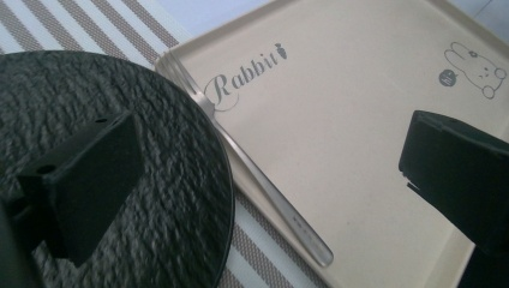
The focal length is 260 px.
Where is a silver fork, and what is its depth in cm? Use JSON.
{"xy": [171, 69], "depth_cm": 20.4}
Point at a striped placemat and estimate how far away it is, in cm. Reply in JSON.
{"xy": [126, 29], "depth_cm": 22.8}
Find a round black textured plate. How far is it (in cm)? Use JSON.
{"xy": [163, 249], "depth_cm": 14.3}
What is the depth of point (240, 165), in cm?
19.0
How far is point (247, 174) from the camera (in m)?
0.187
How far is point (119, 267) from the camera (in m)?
0.136
